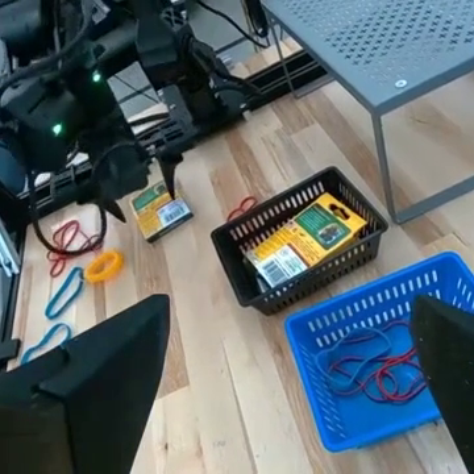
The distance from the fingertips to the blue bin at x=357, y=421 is 276 mm.
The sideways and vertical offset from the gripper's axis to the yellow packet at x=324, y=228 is 65 mm to the right and 90 mm down.
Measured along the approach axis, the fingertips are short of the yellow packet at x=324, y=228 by 322 mm.
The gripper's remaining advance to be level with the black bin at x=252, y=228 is 352 mm.
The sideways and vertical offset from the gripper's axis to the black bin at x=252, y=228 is 10 mm to the left and 100 mm down.
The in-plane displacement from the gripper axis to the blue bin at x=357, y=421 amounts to 75 mm to the right and 202 mm down.
